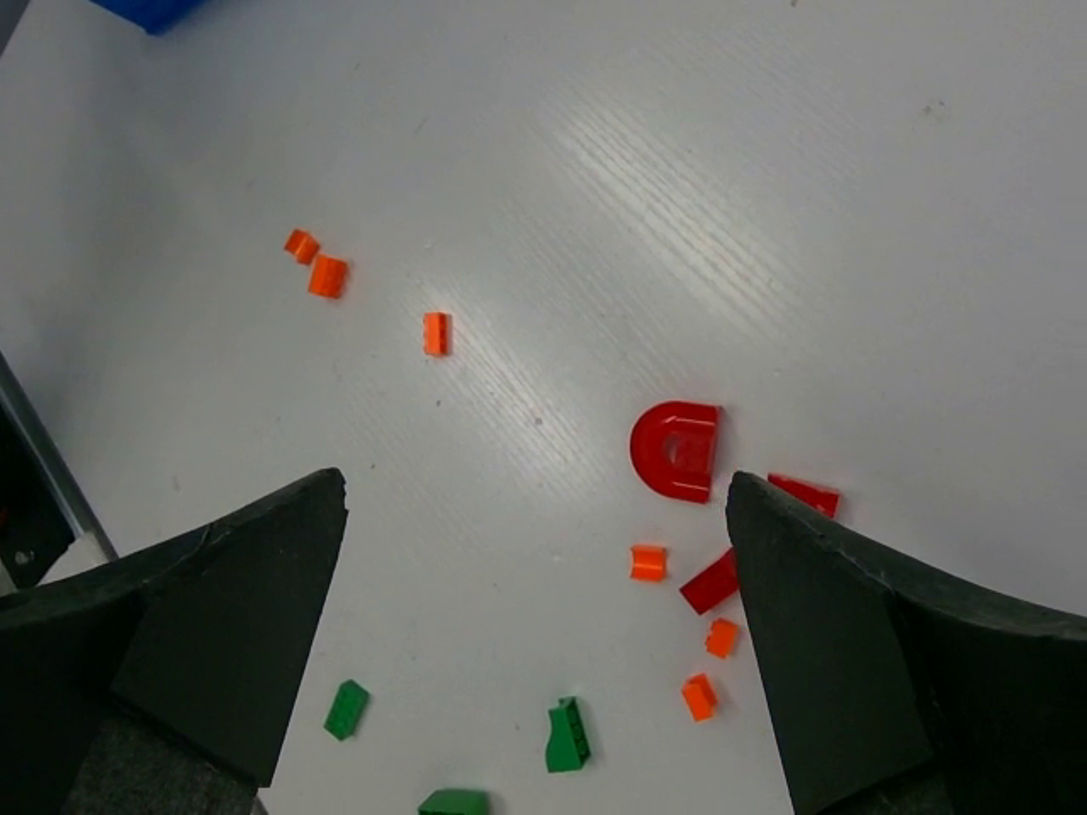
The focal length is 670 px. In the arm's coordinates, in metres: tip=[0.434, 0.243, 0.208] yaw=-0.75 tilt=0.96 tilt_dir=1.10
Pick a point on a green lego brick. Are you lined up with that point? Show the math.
Green lego brick: at (568, 754)
Spot straight below the gripper: (690, 452)
Offset right in the picture: about -0.064 m
Offset up in the picture: about -0.155 m
Picture right, in the arm's axes = (cos(yaw), sin(yaw)) = (cos(-0.75), sin(-0.75)) = (0.732, -0.682)
Picture up, in the arm's axes = (-sin(yaw), cos(yaw)) = (0.682, 0.732)
Move = offset right * picture right + offset up * picture up = -0.064 * (0.732, -0.682) + (-0.155) * (0.682, 0.732) = (-0.153, -0.070) m
Target = tip + move = (0.434, 0.243) + (-0.153, -0.070) = (0.281, 0.173) m
Distance to move = sqrt((-0.153)^2 + (-0.070)^2) = 0.168 m
Lined up (within 0.02 m)? 0.168 >= 0.02, so no
